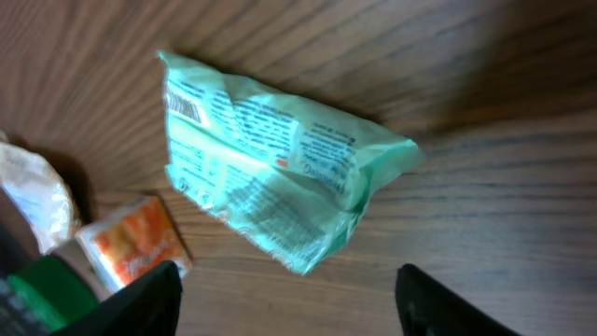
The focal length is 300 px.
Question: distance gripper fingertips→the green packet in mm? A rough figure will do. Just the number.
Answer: 48

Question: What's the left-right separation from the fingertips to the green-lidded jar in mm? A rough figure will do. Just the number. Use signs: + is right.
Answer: -162

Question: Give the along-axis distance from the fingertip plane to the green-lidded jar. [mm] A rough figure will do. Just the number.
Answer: 76

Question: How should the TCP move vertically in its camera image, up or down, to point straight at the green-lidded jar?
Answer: down

